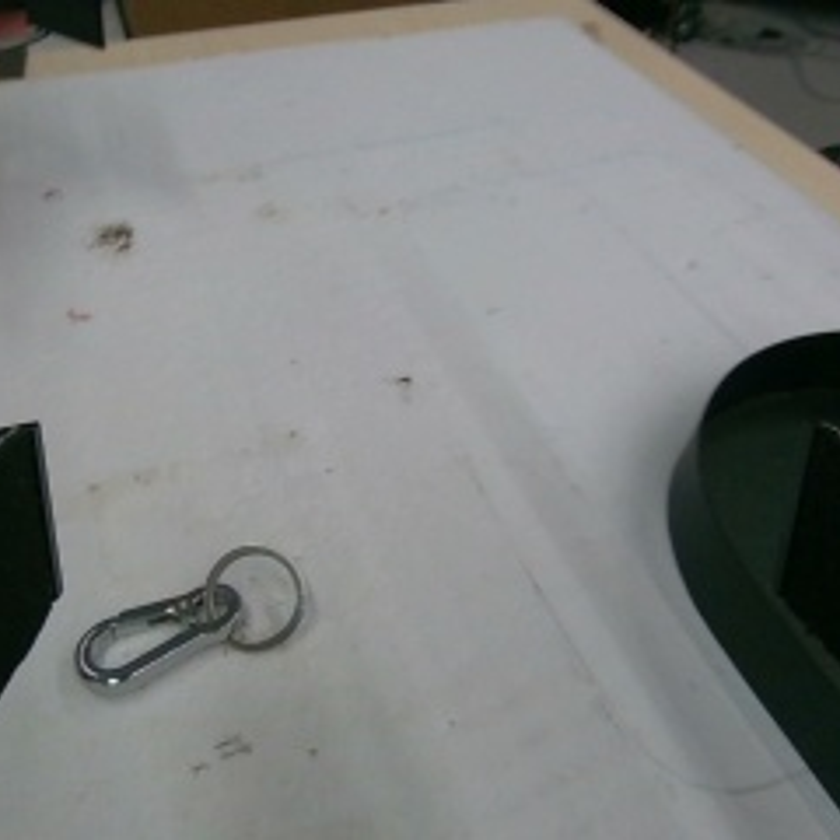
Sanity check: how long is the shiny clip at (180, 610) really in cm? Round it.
5cm.
